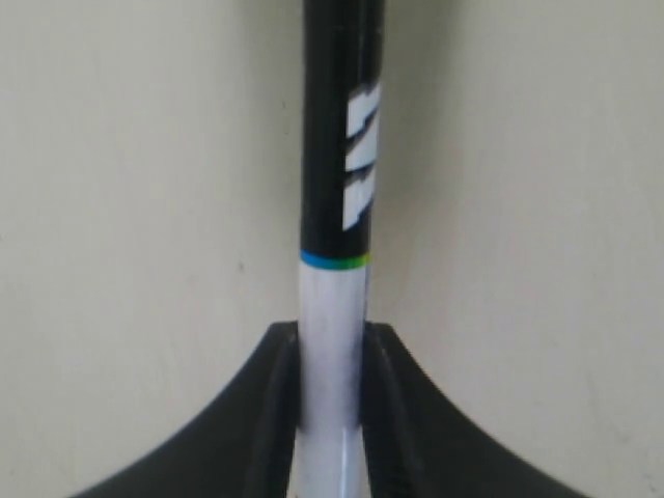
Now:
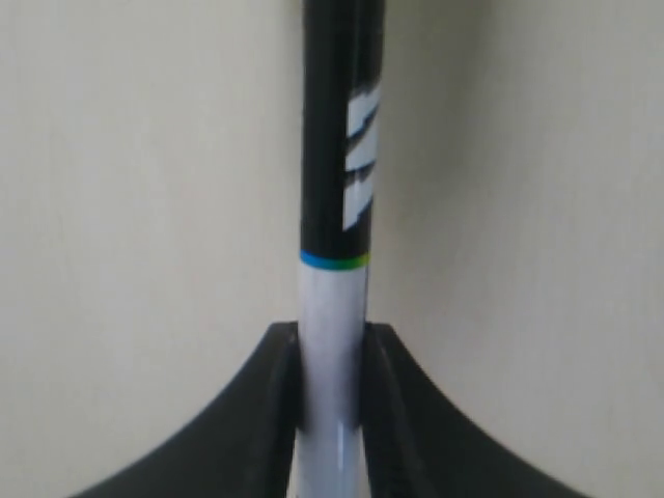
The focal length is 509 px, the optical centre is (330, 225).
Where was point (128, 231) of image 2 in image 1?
out of view
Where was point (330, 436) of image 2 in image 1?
moved
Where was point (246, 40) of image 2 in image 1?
out of view
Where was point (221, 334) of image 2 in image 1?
out of view
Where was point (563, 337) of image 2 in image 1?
out of view
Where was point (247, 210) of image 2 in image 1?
out of view
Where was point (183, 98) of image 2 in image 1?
out of view
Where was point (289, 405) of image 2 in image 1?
on the gripper
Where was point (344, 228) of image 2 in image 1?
moved
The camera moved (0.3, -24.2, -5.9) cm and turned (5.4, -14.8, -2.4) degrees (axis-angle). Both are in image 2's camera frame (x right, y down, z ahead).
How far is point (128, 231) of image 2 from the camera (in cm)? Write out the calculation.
Same point in image 1: out of view, so can't triangulate
Depth by eye ~ 18.3 cm
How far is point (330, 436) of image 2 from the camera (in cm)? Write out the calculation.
Same point in image 1: it moved, so can't triangulate
Depth by eye ~ 10.6 cm
